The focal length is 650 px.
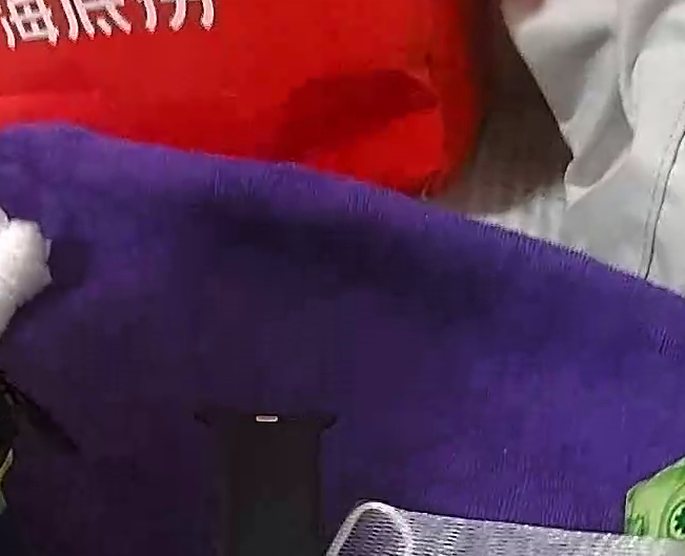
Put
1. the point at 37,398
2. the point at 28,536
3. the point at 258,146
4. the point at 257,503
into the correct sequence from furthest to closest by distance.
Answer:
the point at 258,146 → the point at 37,398 → the point at 28,536 → the point at 257,503

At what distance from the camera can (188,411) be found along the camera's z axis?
17.9 cm

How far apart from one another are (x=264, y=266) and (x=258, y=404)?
50mm

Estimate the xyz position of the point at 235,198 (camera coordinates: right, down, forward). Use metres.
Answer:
(-0.034, -0.027, 0.208)

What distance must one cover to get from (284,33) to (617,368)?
0.14m

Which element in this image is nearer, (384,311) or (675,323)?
(675,323)

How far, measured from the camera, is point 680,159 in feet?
0.52

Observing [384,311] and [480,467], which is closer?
[480,467]

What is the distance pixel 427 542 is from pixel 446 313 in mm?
78

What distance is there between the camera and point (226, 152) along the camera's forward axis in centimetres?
23.0

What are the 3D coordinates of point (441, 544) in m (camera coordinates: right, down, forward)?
(0.021, 0.053, 0.122)

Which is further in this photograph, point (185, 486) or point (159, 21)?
point (159, 21)

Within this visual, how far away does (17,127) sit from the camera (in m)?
0.25

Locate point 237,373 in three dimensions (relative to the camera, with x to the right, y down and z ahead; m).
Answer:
(-0.031, 0.028, 0.187)

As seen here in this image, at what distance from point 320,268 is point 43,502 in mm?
109

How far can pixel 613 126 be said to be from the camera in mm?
186

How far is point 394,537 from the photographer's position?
130mm

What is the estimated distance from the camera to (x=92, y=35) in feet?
0.68

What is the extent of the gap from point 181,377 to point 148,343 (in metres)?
0.02

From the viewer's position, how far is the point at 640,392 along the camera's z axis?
161mm

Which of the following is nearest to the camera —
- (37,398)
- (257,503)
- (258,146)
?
(257,503)

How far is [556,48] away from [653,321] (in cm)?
8.9

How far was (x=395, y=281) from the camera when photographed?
19.4 centimetres
